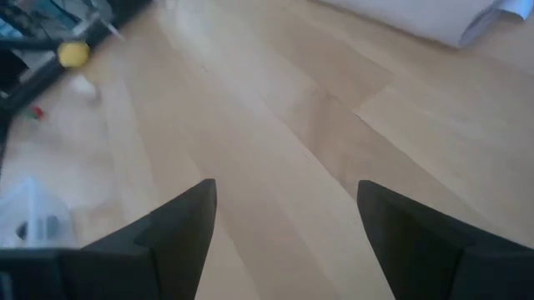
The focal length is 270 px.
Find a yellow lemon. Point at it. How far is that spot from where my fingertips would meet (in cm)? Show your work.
Where the fingertips would meet: pixel (291, 196), depth: about 10.9 cm
Yellow lemon: pixel (73, 53), depth: about 53.1 cm
Ahead = object depth - fingertip depth = 53.1 - 10.9 = 42.2 cm
Right of the fingertips: about -39.0 cm
Down from the fingertips: about -21.0 cm
Distance = sqrt(ahead^2 + right^2 + down^2) = sqrt(42.2^2 + (-39.0)^2 + (-21.0)^2) = 61.2 cm
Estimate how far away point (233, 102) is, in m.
0.295
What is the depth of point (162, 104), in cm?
35.5
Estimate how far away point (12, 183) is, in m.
0.433
